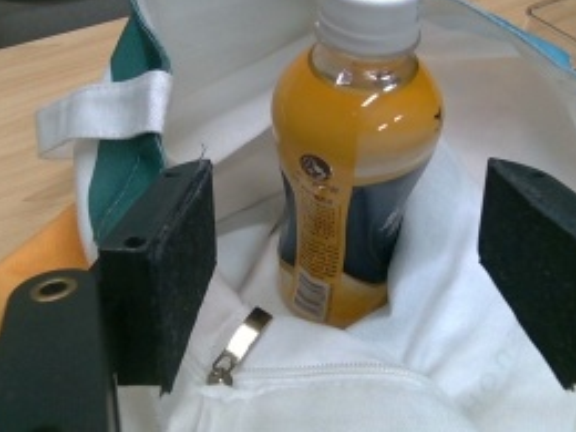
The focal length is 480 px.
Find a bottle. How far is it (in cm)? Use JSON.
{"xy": [355, 109], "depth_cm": 14.7}
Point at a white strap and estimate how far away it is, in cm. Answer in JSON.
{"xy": [111, 111], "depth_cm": 18.8}
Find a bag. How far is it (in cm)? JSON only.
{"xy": [324, 371], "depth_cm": 16.9}
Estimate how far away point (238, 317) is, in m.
0.19
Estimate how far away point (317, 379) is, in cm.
16.5
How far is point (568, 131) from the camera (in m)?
0.23
